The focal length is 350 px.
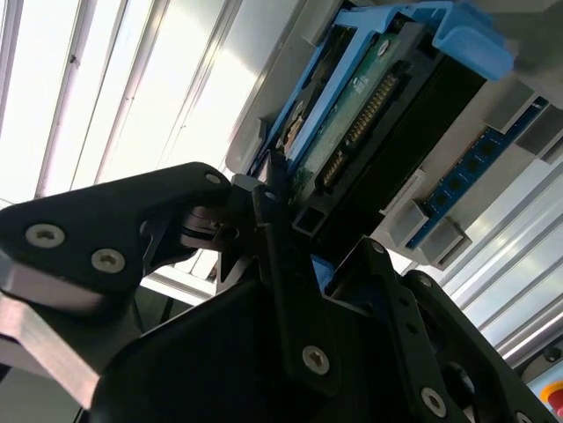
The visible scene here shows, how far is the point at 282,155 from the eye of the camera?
0.557ft

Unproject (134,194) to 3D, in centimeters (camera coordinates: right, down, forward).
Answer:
(-3.6, -0.4, 8.6)

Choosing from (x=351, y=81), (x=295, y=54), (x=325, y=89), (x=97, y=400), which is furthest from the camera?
(x=295, y=54)

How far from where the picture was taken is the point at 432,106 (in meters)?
0.10

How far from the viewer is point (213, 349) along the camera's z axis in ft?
0.21

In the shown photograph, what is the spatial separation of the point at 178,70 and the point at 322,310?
0.22m

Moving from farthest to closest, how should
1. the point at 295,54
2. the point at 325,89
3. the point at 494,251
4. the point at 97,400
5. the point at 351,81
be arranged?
the point at 494,251
the point at 295,54
the point at 325,89
the point at 351,81
the point at 97,400

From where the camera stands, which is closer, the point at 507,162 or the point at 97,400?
the point at 97,400

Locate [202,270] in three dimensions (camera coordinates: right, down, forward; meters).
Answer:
(-0.072, 0.057, 0.328)

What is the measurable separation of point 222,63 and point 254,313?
205 millimetres

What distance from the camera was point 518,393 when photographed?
0.09 meters

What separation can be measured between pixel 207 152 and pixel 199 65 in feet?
0.21

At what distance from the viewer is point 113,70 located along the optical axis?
240 mm

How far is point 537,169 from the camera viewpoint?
280mm

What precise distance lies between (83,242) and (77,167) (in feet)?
0.81

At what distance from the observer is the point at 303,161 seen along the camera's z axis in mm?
142

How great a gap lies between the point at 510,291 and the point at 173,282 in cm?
33.4

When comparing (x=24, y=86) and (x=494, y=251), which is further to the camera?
(x=494, y=251)

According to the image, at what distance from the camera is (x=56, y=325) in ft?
0.20

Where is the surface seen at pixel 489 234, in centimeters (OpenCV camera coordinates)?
(18.9, 2.2, 31.2)

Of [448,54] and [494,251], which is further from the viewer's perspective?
[494,251]

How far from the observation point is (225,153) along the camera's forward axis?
271 mm

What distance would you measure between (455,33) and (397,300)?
69 millimetres
